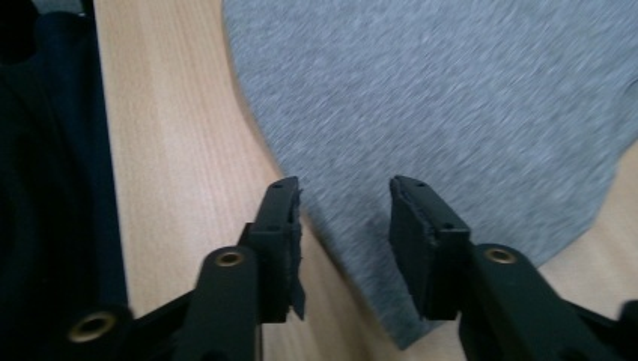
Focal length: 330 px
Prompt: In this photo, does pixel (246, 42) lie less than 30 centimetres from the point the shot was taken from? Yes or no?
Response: Yes

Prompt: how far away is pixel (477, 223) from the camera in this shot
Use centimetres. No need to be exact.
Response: 14 centimetres

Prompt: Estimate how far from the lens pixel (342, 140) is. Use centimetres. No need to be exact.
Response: 16 centimetres

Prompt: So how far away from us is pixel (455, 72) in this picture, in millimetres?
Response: 169 millimetres

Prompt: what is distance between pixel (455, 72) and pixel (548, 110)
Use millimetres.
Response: 48 millimetres

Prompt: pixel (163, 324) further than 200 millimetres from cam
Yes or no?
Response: No

